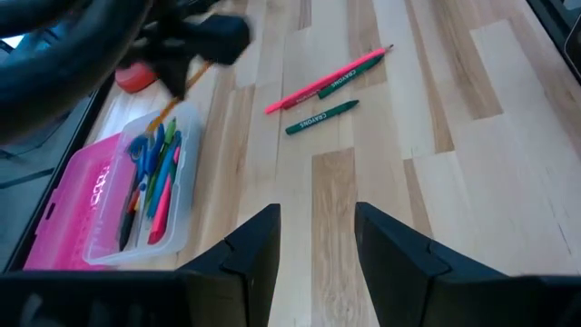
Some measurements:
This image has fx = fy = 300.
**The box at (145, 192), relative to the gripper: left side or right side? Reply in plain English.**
In the photo, the box at (145, 192) is found to the left of the gripper.

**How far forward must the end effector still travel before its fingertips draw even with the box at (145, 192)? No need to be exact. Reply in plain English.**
The along-axis distance from the fingertips to the box at (145, 192) works out to 0.24 meters.

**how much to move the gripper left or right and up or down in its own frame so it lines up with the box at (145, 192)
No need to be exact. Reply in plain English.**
To center the box at (145, 192) on the tool axis, the gripper moves 0.20 meters left and 0.10 meters down.

